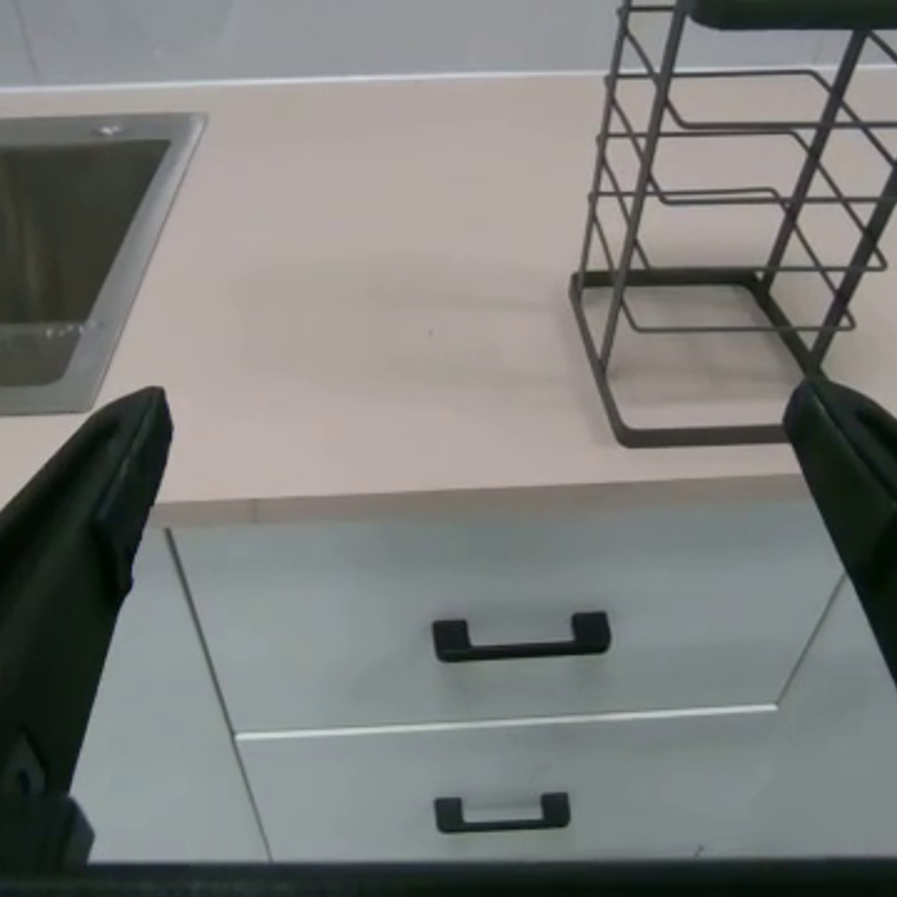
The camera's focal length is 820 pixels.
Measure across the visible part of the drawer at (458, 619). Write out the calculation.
Actual span ≈ 34.8 cm
Endpoints: (202, 631), (824, 603)
Span in pixels = √((824 − 202)² + (631 − 603)²) = 623 px
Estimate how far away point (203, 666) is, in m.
0.45
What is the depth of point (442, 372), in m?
0.44
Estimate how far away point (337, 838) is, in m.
0.61
